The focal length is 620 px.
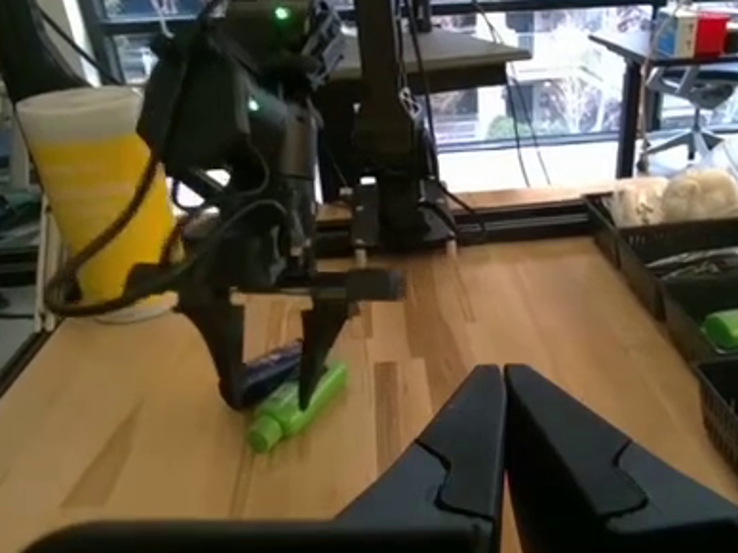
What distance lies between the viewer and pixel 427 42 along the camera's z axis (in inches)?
50.32

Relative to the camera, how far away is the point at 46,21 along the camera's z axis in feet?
2.126

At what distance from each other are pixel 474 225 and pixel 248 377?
362mm

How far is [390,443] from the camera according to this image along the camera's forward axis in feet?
1.501

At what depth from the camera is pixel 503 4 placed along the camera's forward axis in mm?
3354

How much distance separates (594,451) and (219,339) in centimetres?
37.9

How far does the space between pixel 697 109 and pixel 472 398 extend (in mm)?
3642

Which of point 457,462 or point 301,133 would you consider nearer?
point 457,462

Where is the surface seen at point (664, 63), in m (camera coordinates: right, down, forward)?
(1.064, -0.770, 2.105)

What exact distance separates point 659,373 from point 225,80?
1.299 ft

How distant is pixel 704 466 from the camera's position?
0.396 meters

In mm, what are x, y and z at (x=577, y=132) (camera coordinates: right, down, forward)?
(1249, -866, 3575)

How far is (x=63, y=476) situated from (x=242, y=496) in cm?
13.6

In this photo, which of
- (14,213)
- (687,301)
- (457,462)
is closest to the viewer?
(457,462)

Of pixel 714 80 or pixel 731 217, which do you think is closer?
pixel 731 217

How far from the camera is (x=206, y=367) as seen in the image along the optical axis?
1.869 ft

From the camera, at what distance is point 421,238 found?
72.7 centimetres

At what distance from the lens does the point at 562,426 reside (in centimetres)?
7.6

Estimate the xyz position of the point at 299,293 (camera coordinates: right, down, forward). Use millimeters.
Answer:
(-45, 12, 424)

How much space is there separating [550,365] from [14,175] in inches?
92.82

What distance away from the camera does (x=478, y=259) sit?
0.704m

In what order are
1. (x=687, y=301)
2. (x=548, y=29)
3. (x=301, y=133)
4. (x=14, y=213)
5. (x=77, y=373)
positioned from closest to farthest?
(x=301, y=133) < (x=687, y=301) < (x=77, y=373) < (x=14, y=213) < (x=548, y=29)

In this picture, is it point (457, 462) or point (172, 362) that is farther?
point (172, 362)
